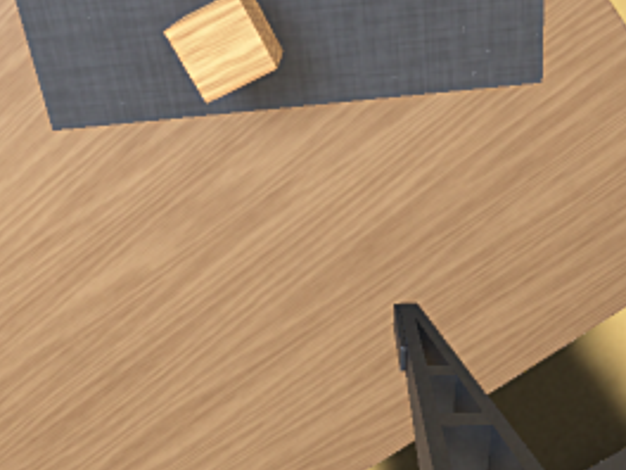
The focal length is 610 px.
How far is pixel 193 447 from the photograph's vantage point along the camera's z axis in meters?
0.511

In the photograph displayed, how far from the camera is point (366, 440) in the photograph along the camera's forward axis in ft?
1.653

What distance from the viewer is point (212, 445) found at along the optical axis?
0.509 metres

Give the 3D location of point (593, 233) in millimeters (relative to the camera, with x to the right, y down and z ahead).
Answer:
(191, -2, 410)

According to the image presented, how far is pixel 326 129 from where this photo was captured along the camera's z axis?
37.9 cm

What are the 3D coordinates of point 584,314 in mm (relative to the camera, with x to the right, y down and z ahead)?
(195, 55, 442)

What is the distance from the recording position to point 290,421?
49.6 cm

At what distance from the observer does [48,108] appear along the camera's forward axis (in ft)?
1.237

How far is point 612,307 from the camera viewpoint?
0.438 meters

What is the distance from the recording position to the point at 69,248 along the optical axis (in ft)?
1.397

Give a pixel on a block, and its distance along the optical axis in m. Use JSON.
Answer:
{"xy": [226, 43], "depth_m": 0.312}
